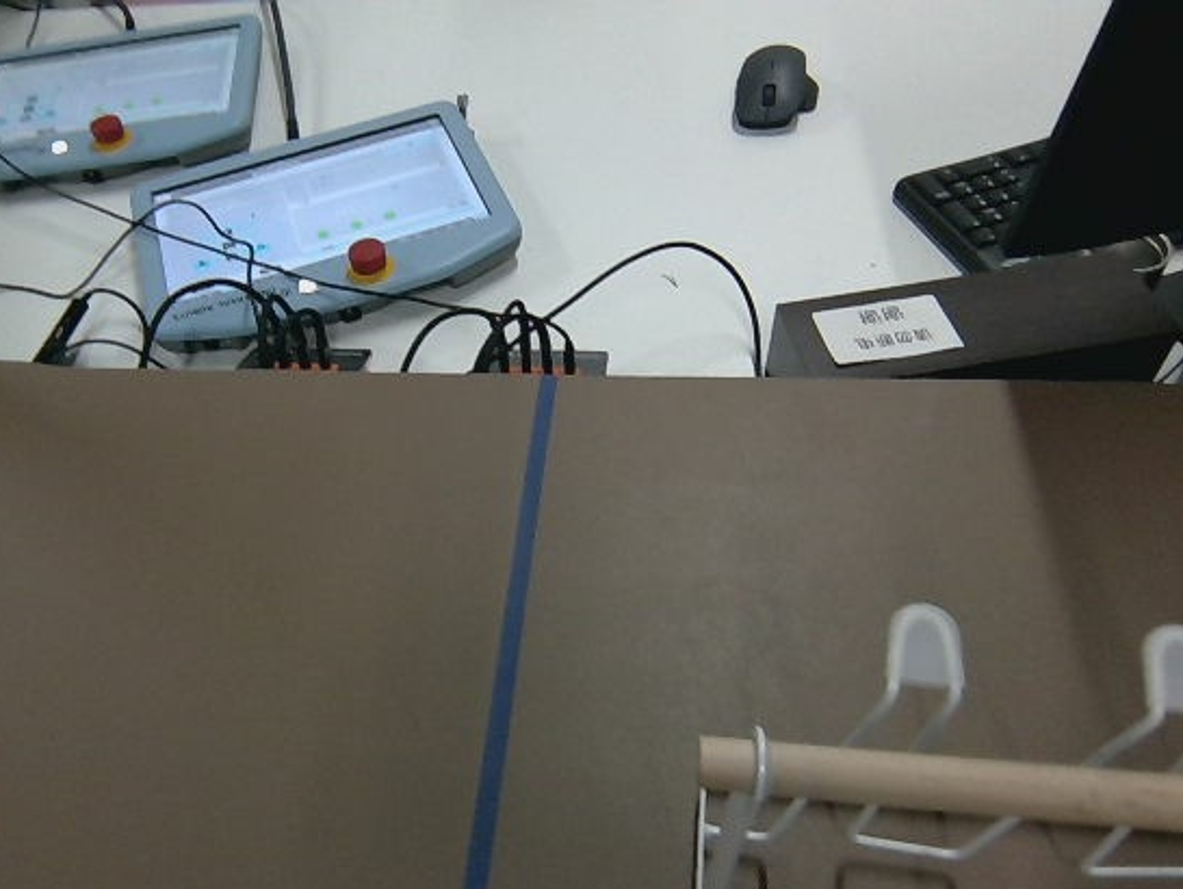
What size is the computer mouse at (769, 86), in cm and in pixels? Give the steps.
Actual size ≈ 7.0 cm
Edges: (737, 86), (817, 86)
Size in pixels = 817 − 737 = 80 px
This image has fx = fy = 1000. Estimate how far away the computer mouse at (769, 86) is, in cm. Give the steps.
Depth = focal length × actual size / size in pixels = 1000 × 7.0 / 80 = 87.5 cm
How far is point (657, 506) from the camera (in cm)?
51.6
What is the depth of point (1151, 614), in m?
0.453
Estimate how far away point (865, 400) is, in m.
0.545
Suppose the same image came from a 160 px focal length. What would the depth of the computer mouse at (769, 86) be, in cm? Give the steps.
Depth = focal length × actual size / size in pixels = 160 × 7.0 / 80 = 14.0 cm
